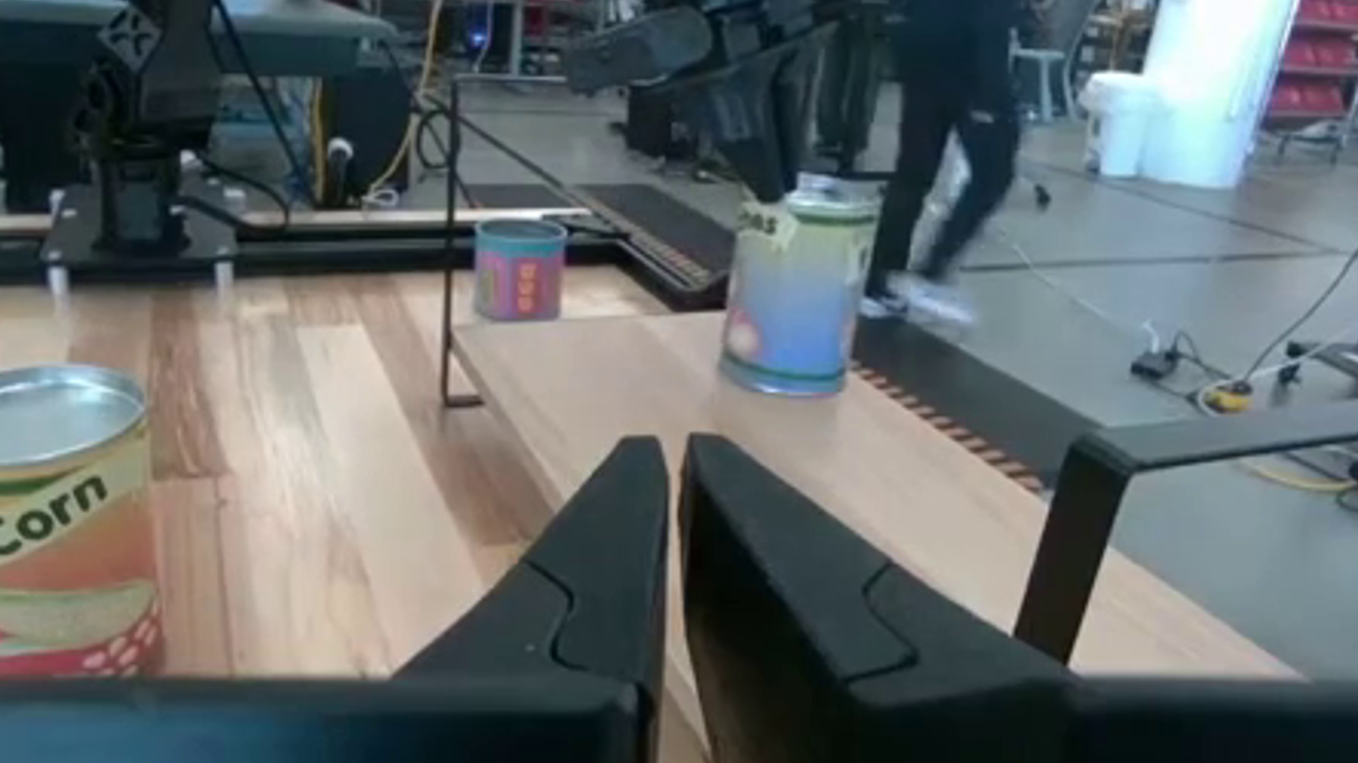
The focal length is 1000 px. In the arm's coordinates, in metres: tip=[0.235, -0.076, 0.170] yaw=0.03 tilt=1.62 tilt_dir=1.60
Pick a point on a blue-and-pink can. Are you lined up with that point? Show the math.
Blue-and-pink can: pixel (801, 234)
Where the gripper would land if it went straight down: below the image
Error right in the image ≈ 0.103 m
Error up in the image ≈ 0.370 m
Image right, in the arm's axes = (cos(yaw), sin(yaw)) = (cos(0.03), sin(0.03)) = (1.000, 0.030)
Image up, in the arm's axes = (-sin(yaw), cos(yaw)) = (-0.030, 1.000)
Move = error right × image right + error up × image up = 0.103 × (1.000, 0.030) + 0.370 × (-0.030, 1.000) = (0.092, 0.373) m
Target = tip + move = (0.235, -0.076) + (0.092, 0.373) = (0.327, 0.297) m
Distance to move = √(0.092² + 0.373²) = 0.384 m
Lined up (within 0.02 m)? 0.384 ≥ 0.02, so no
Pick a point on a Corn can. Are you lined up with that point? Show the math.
Corn can: pixel (26, 442)
Where the gripper would land if it went straight down: below the image
Error right in the image ≈ -0.171 m
Error up in the image ≈ 0.178 m
Image right, in the arm's axes = (cos(yaw), sin(yaw)) = (cos(0.03), sin(0.03)) = (1.000, 0.030)
Image up, in the arm's axes = (-sin(yaw), cos(yaw)) = (-0.030, 1.000)
Move = error right × image right + error up × image up = -0.171 × (1.000, 0.030) + 0.178 × (-0.030, 1.000) = (-0.176, 0.173) m
Target = tip + move = (0.235, -0.076) + (-0.176, 0.173) = (0.059, 0.097) m
Distance to move = √((-0.176)² + 0.173²) = 0.247 m
Lined up (within 0.02 m)? 0.247 ≥ 0.02, so no
